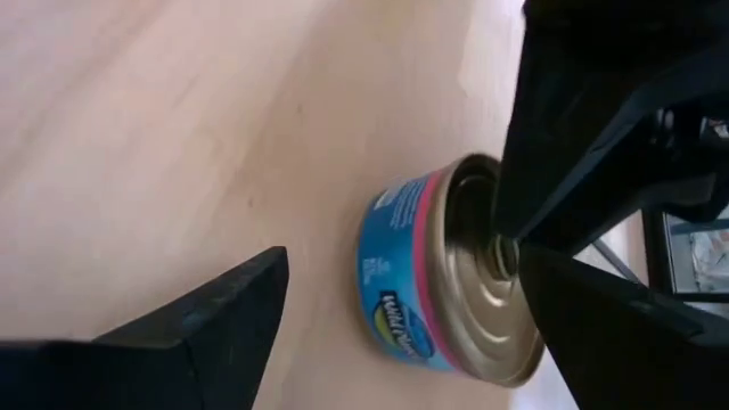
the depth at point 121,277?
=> It's 4.1 inches away.
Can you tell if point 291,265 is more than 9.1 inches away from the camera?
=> No
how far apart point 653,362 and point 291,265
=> Straight line: 4.2 inches.
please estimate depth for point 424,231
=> Point 424,231 sits about 5.0 inches away.
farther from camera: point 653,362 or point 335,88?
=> Point 335,88, I'd say.
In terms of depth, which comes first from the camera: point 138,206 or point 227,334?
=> Point 227,334 sits closer.
